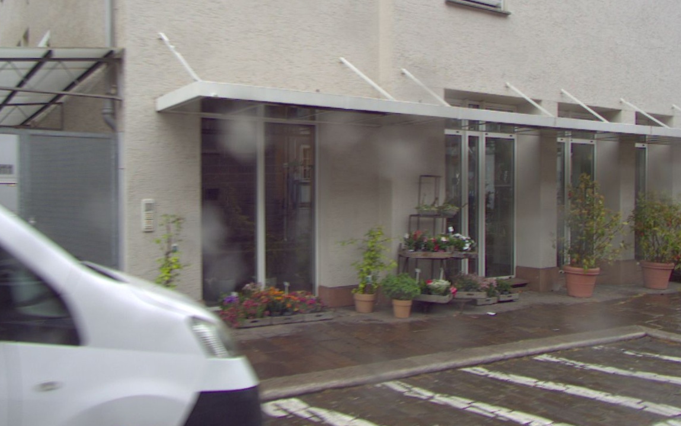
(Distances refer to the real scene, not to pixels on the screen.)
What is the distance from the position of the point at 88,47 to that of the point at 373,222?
14.0 feet

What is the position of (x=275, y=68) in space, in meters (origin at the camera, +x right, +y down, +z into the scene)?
(-0.82, -1.76, 7.32)

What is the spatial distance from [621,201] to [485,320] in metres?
4.75

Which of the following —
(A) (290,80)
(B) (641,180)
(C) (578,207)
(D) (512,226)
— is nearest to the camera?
(A) (290,80)

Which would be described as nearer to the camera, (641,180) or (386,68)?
(386,68)

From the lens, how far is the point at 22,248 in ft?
6.09

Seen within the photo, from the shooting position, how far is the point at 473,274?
8515 millimetres

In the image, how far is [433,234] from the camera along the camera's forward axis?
8.08m

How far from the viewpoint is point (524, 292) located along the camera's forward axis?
9.40 meters

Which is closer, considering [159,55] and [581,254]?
[159,55]

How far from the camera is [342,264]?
8118mm

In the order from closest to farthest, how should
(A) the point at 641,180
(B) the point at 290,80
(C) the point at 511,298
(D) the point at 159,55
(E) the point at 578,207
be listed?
(D) the point at 159,55
(B) the point at 290,80
(C) the point at 511,298
(E) the point at 578,207
(A) the point at 641,180

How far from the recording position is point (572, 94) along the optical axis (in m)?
10.3

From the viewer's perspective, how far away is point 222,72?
689 centimetres

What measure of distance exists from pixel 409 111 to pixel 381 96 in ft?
5.32

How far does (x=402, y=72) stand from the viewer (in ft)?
27.2

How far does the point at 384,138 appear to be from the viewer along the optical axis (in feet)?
27.1

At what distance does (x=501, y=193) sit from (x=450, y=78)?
2.70 meters

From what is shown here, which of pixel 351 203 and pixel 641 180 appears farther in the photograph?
pixel 641 180

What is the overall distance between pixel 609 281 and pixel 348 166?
19.0 feet

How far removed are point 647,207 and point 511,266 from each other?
2614mm

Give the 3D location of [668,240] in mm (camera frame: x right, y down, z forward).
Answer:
(5520, 446, 10825)

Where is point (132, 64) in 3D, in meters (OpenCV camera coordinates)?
(-2.30, -1.58, 6.20)
